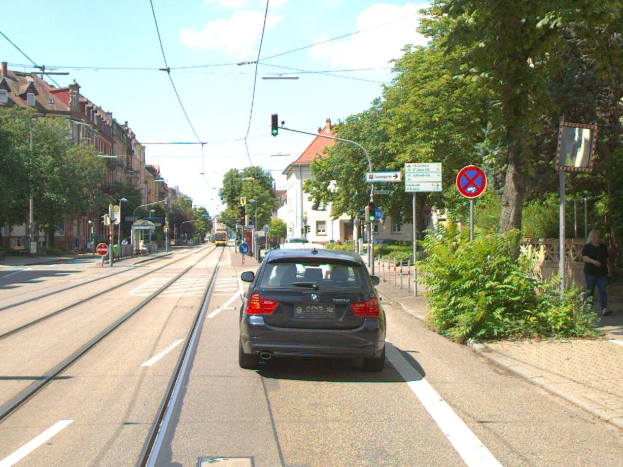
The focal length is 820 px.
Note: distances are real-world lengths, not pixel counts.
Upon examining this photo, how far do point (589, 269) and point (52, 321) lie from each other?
10.6 m

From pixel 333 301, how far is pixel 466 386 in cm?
174

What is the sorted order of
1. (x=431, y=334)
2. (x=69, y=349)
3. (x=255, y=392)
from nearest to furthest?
(x=255, y=392) < (x=69, y=349) < (x=431, y=334)

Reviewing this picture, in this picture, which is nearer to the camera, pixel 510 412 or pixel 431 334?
pixel 510 412

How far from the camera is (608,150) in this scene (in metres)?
18.1

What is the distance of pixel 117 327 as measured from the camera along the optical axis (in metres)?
14.4

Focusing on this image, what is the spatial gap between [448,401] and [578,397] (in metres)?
1.48

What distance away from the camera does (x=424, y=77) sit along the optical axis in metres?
42.4

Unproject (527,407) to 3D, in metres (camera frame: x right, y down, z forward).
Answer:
(2.10, 1.61, 8.00)

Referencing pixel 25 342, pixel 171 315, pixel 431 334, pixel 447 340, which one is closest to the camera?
pixel 25 342

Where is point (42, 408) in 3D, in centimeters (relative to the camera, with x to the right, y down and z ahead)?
(-245, 152, 741)

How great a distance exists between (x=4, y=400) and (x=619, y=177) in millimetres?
12549

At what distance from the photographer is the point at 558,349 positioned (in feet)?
38.9

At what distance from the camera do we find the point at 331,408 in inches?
307

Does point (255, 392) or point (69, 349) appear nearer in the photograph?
point (255, 392)

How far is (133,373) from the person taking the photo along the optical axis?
9402 mm

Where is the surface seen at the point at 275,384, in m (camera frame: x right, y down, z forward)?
(-0.39, 1.55, 8.80)

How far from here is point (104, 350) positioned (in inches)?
444

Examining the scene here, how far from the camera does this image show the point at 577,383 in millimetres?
9416

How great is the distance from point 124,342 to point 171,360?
207cm

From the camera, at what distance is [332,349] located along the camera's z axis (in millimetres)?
8882

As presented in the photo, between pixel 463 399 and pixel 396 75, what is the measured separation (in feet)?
133

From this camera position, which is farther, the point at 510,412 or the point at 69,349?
the point at 69,349
